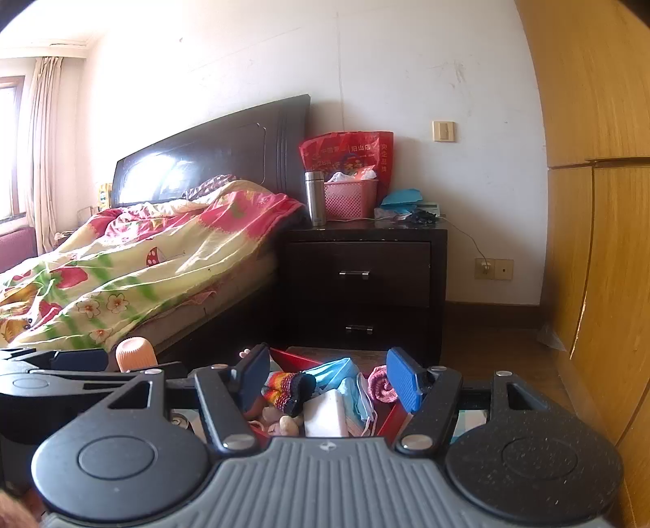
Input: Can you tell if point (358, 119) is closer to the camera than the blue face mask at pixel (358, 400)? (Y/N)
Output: N.
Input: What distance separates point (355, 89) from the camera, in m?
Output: 1.093 m.
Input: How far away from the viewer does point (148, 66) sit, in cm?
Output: 139.8 cm.
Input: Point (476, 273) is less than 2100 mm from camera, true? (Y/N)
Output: Y.
